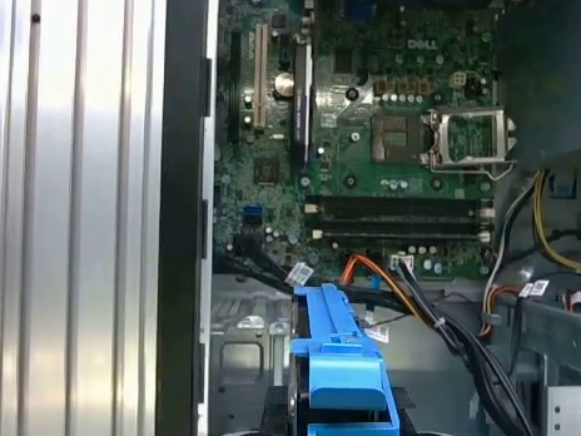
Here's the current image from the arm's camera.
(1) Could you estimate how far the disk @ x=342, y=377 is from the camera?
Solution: 0.115 meters
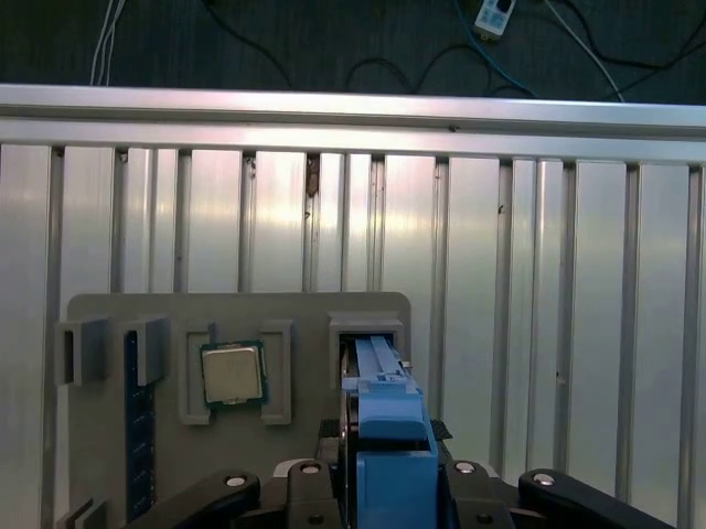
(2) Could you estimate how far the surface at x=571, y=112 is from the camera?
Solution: 0.270 meters
